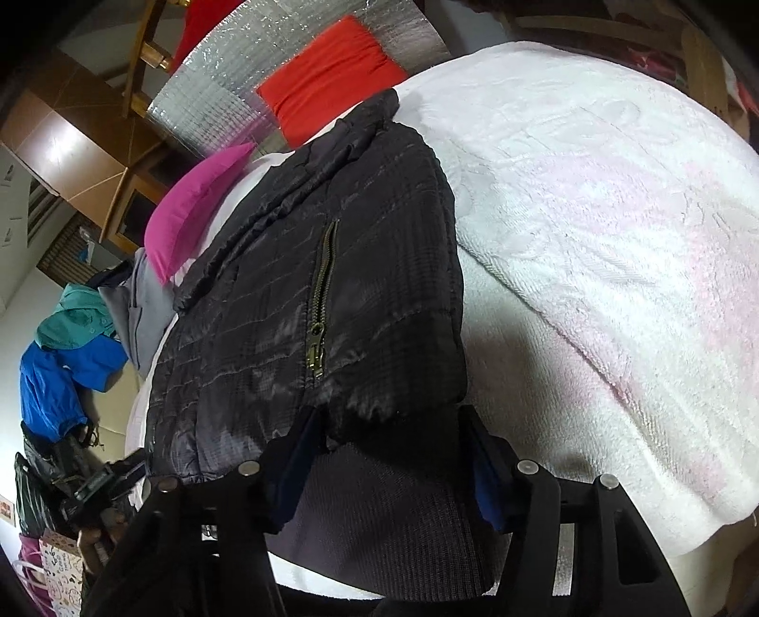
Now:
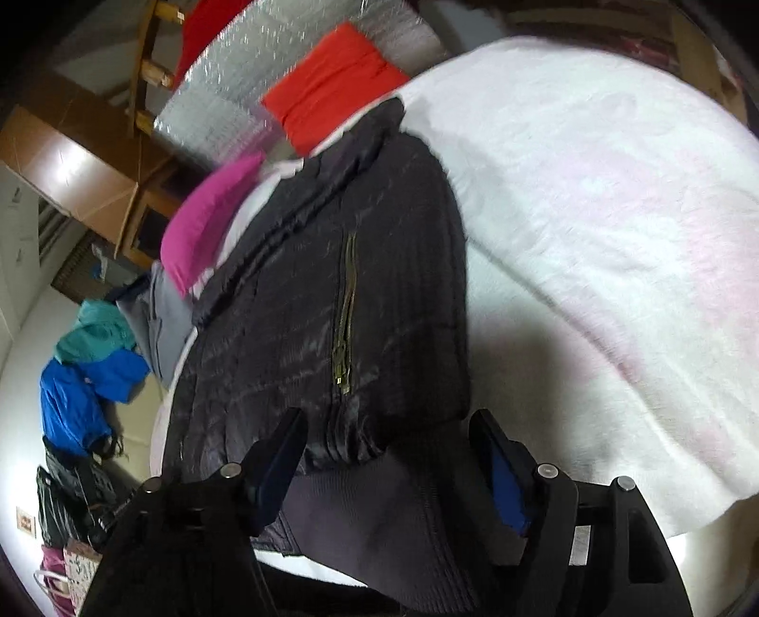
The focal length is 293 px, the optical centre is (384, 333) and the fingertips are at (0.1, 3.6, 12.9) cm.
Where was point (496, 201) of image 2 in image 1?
[488, 201]
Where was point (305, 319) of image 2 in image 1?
[281, 302]
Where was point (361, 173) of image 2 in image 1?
[350, 162]
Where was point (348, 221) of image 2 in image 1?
[333, 207]
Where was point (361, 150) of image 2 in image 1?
[353, 140]
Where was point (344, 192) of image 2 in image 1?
[332, 179]
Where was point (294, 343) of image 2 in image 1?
[270, 328]
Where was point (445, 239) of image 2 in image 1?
[441, 224]
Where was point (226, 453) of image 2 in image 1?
[195, 438]
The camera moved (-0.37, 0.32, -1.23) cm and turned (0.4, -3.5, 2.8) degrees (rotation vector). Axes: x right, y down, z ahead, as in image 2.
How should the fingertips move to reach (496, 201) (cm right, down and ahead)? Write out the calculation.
Match in image 1: (488, 201)
Lens distortion: too large to triangulate
Estimated depth ≈ 16.0 cm
Right of the camera ≈ 7.0 cm
Down from the camera ≈ -8.2 cm
Offset = (right, down, depth) − fingertips = (7.0, -8.2, 16.0) − (0.1, 3.6, 12.9) = (6.9, -11.8, 3.1) cm
Between the fingers? no
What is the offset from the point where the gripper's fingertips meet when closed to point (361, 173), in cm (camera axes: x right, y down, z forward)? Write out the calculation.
Match in image 1: (350, 162)
Lens distortion: too large to triangulate
Estimated depth ≈ 26.9 cm
Right of the camera ≈ -2.4 cm
Down from the camera ≈ -16.4 cm
Offset = (right, down, depth) − fingertips = (-2.4, -16.4, 26.9) − (0.1, 3.6, 12.9) = (-2.5, -20.0, 14.0) cm
Between the fingers? no
